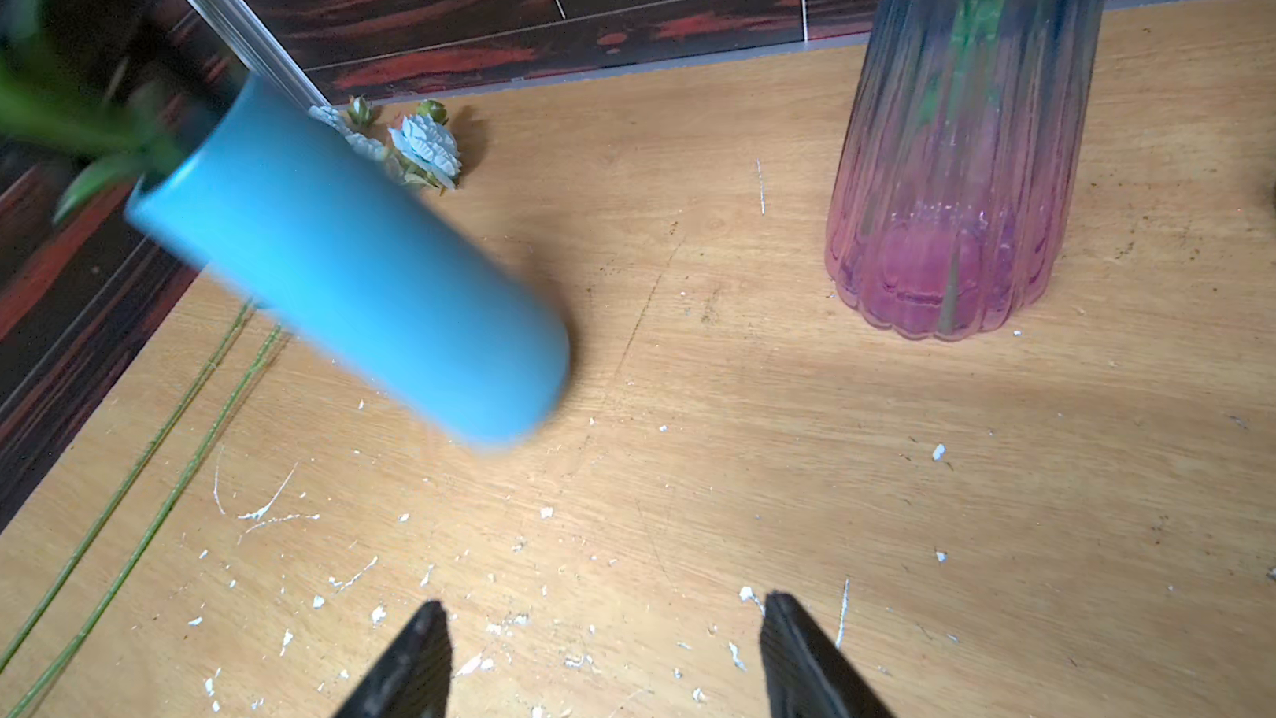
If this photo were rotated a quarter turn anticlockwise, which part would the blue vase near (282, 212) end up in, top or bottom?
bottom
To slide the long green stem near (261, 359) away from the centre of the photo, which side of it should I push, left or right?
right
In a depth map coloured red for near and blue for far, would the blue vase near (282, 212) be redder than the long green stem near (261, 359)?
yes
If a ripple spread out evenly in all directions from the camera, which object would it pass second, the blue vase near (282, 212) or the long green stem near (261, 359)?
the long green stem
